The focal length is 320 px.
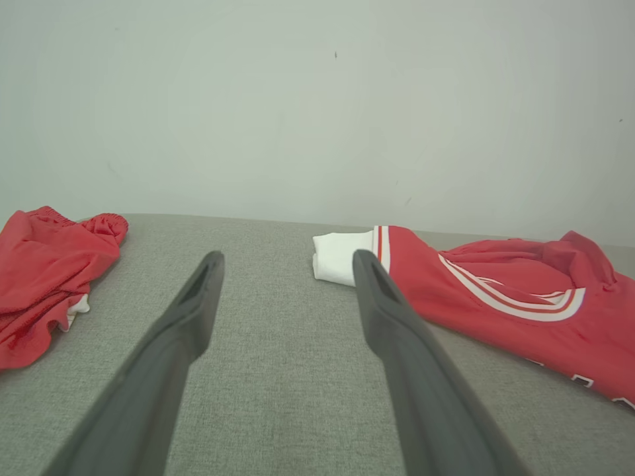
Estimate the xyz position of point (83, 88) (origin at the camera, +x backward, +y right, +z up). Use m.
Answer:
(-0.505, -0.400, 0.260)

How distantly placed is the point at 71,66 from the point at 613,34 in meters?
0.938

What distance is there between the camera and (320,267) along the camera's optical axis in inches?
12.53

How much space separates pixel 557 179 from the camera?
678 millimetres

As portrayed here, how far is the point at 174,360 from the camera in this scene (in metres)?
0.068

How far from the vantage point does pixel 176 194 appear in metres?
0.593

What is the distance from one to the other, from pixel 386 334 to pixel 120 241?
14.56 inches

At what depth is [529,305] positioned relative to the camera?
0.297 meters

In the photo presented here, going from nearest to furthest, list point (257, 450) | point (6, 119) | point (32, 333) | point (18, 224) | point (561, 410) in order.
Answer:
point (257, 450) < point (32, 333) < point (561, 410) < point (18, 224) < point (6, 119)

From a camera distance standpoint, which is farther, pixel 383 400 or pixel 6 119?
pixel 6 119

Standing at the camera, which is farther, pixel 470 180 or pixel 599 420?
pixel 470 180

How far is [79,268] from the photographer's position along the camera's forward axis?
26.8 centimetres

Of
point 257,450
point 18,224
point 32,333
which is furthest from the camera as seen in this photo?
point 18,224

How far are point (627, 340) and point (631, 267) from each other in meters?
0.283

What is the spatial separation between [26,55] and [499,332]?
0.772 m

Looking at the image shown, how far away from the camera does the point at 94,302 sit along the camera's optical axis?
26.2 centimetres

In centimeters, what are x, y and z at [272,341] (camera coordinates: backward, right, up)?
(-24.9, -3.6, -8.4)

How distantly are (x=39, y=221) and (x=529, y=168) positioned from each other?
0.817 metres

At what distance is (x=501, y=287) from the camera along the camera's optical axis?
1.041 feet

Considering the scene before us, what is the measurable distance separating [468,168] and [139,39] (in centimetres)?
63.2

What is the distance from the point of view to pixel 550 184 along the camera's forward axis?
68.2 cm

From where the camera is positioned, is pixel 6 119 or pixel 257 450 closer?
pixel 257 450

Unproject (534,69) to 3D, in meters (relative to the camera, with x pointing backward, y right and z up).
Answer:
(-0.590, 0.381, 0.298)
